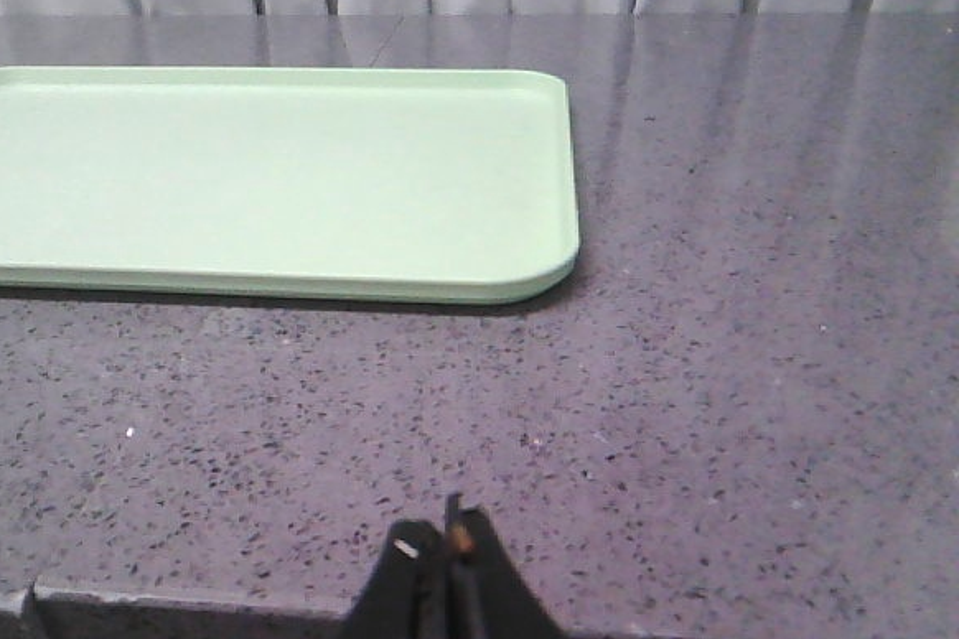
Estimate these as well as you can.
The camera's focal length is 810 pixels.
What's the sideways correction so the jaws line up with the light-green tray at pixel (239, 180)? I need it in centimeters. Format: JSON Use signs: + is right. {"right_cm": -9.3}
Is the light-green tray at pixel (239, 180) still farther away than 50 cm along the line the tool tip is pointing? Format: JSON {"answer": false}
